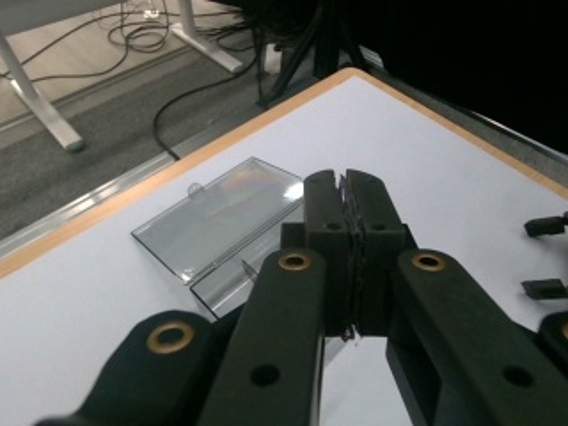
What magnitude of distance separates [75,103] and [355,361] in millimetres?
1685

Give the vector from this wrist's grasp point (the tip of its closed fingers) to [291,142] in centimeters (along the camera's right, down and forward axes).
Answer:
(-0.1, -9.8, 45.7)

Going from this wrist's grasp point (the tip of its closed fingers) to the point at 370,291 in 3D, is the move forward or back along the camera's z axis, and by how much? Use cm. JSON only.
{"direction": "back", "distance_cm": 1.9}

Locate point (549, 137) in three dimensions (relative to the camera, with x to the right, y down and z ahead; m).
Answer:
(0.895, -0.255, 1.225)

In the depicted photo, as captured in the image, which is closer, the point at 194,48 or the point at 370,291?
the point at 370,291

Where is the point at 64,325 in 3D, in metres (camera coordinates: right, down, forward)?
(-0.211, 0.109, 0.388)

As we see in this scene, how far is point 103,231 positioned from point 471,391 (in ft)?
1.547

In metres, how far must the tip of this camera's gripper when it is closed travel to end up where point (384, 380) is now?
0.308

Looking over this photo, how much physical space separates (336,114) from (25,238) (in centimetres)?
109.2

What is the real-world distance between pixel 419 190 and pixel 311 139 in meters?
0.174

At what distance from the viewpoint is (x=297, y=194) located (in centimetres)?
46.7

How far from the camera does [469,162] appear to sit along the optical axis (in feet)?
1.771

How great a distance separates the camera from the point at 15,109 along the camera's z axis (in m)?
1.612

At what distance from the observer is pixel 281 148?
0.556m

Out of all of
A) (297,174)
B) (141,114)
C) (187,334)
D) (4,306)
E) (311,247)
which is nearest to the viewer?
(187,334)

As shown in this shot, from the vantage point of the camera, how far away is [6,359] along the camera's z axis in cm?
36.8

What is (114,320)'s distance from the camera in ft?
1.286

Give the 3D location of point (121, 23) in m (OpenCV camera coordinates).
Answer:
(-0.846, -0.992, 2.081)

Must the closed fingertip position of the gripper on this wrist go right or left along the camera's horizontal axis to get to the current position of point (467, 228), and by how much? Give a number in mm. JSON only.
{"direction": "right", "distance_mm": 218}

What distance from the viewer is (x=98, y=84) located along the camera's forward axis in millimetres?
1741

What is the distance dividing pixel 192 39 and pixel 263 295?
2101 mm

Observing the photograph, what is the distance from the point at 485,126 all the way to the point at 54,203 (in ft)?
5.472

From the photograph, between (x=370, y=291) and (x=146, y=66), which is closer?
(x=370, y=291)

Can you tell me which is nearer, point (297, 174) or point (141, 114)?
point (297, 174)

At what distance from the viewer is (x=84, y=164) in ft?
4.703

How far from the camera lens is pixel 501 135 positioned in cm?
154.7

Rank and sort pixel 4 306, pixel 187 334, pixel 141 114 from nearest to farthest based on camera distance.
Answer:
1. pixel 187 334
2. pixel 4 306
3. pixel 141 114
